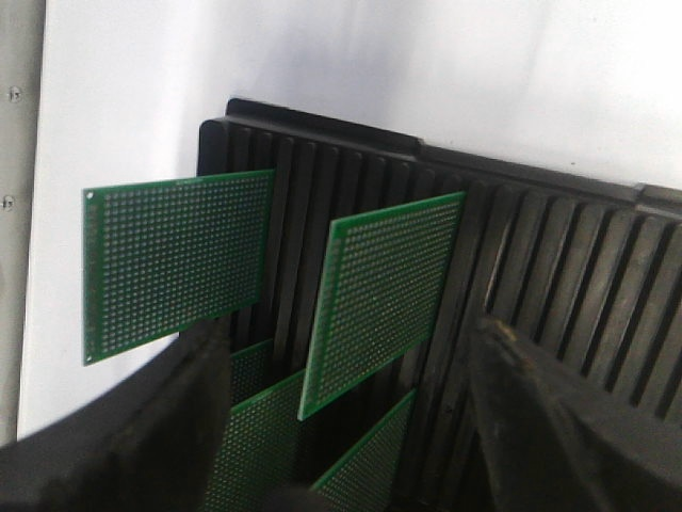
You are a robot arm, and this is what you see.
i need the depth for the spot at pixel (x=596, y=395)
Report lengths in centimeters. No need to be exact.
about 8 centimeters
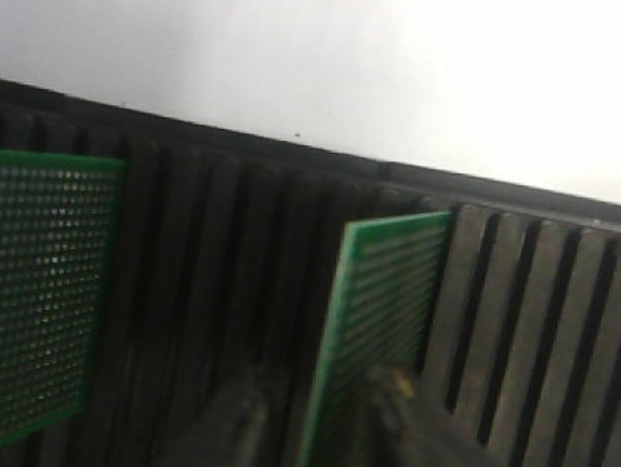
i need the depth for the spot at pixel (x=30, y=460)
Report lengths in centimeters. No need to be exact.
about 18 centimeters
